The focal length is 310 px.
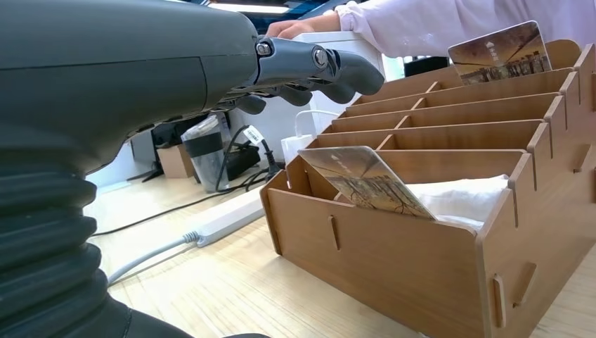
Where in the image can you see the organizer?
[421,260]

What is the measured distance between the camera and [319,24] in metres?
0.536
